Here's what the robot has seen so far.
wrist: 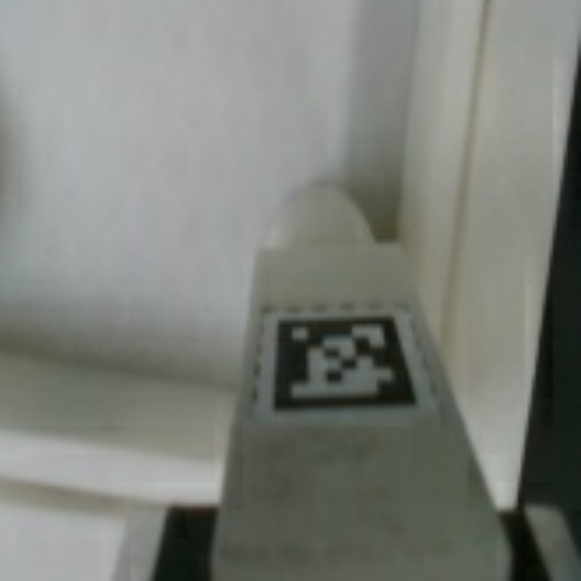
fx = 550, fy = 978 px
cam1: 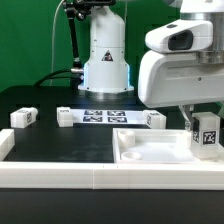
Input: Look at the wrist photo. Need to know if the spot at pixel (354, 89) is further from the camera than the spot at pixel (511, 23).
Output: Yes.
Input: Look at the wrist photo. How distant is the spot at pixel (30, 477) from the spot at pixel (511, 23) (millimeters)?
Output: About 119 mm apart.
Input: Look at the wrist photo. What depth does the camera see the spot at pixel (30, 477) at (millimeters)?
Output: I'd say 127 mm.
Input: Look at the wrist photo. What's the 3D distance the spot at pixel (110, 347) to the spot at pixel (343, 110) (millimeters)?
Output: Roughly 70 mm in a straight line.
